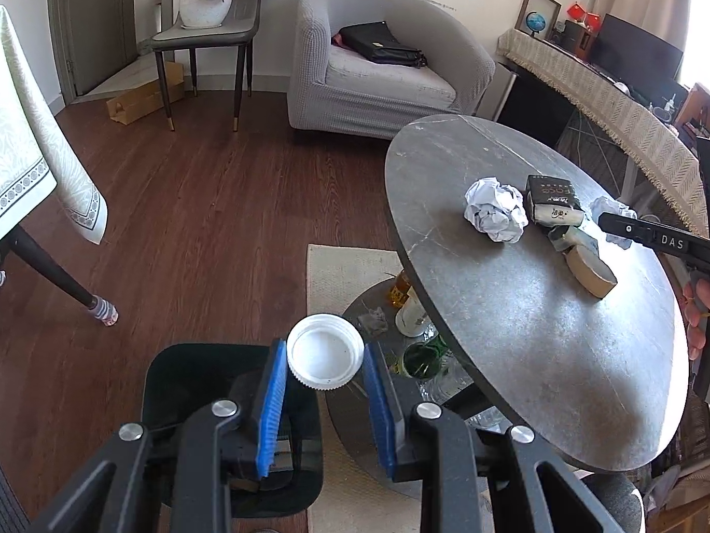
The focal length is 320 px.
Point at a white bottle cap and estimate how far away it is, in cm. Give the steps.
Position in the image: (325, 358)
Opposite edges: (325, 313), (325, 390)
Size in the image = 390 - 313 = 77 px
Real size ≈ 3.2 cm
Depth = focal length · real size / size in the image = 320 · 3.2 / 77 = 13.3 cm
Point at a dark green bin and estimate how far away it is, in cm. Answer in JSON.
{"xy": [182, 392], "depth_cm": 44.8}
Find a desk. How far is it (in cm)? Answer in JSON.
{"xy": [561, 340], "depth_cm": 18.0}
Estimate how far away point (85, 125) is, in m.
1.197
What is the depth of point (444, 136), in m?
0.330
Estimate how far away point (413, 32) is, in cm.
106.5
